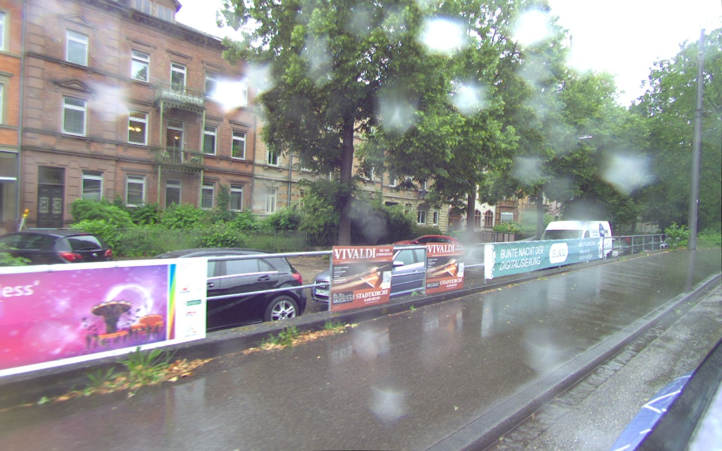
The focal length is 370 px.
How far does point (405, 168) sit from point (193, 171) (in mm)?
16650

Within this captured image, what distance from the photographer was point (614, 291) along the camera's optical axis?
7.49 meters

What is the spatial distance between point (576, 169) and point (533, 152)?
27.3 feet

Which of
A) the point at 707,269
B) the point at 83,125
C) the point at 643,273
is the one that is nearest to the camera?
the point at 643,273

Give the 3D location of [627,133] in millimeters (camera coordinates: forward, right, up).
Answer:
(30205, 21915, 6784)

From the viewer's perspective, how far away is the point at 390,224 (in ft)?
88.0

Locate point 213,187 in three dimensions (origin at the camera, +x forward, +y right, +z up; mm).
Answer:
(25393, -9679, 2216)

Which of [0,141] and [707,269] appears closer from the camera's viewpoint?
[707,269]

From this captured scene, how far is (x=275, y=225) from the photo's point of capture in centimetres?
2346

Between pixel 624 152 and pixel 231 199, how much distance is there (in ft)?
95.7

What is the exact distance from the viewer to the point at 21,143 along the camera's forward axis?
1864 centimetres

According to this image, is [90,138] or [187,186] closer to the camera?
[90,138]

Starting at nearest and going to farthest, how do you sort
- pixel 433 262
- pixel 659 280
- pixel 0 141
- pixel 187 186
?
pixel 433 262 → pixel 659 280 → pixel 0 141 → pixel 187 186

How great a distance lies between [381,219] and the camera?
25.9 meters

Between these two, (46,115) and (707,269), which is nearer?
(707,269)

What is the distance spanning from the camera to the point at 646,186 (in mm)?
42221

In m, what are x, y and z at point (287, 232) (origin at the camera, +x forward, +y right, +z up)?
(22.77, -4.21, -0.64)

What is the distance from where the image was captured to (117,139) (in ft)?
70.2

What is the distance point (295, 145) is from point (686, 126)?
30.3m

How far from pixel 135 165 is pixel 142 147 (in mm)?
1082

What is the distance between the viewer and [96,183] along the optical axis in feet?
70.3

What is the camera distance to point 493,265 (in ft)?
25.4

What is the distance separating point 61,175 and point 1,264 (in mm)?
14203
